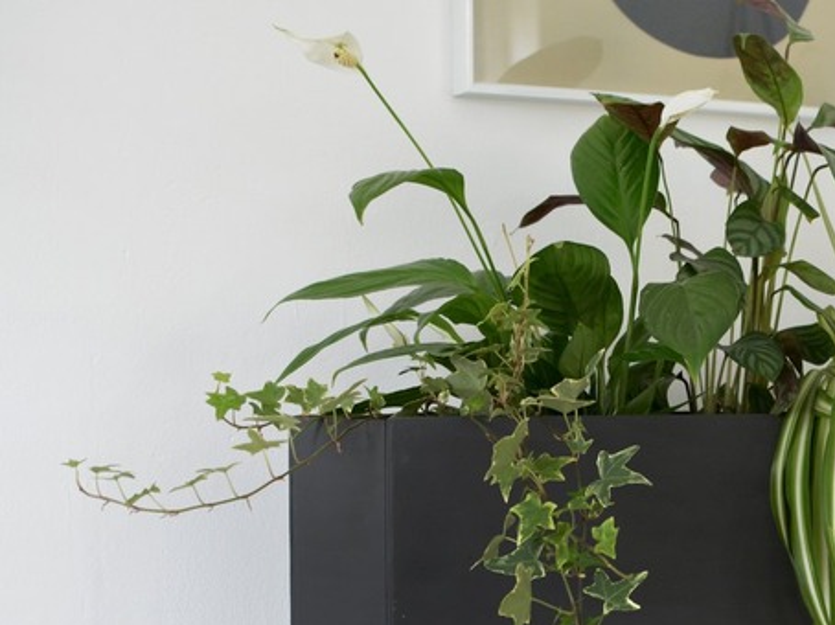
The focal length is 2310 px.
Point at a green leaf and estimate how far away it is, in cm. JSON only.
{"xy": [390, 280], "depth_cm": 179.6}
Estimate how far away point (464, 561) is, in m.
1.723
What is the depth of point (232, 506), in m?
2.105
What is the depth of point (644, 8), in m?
2.261
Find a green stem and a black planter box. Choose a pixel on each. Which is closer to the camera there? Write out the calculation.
Green stem: pixel (457, 206), depth ≈ 214.3 cm
Black planter box: pixel (444, 607), depth ≈ 171.7 cm
Depths: 171.7 < 214.3
Closer to the camera: black planter box
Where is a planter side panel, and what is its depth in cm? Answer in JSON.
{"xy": [341, 579], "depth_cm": 180.3}
